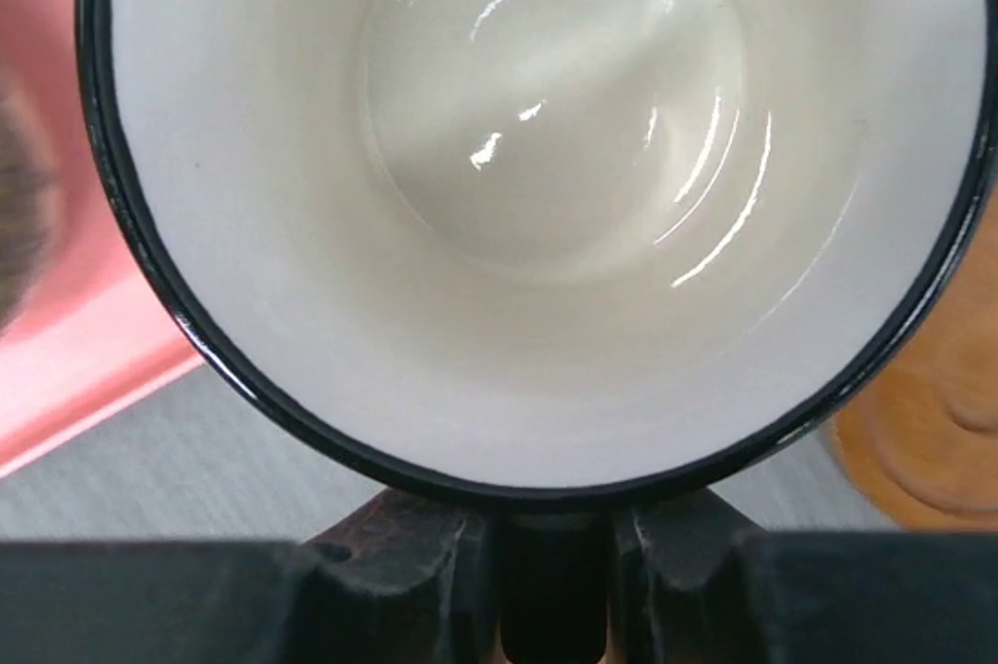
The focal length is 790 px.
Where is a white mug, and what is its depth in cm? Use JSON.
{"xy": [550, 133], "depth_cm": 10.5}
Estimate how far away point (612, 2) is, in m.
0.10
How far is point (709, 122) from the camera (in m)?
0.10
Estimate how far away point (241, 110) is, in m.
0.09
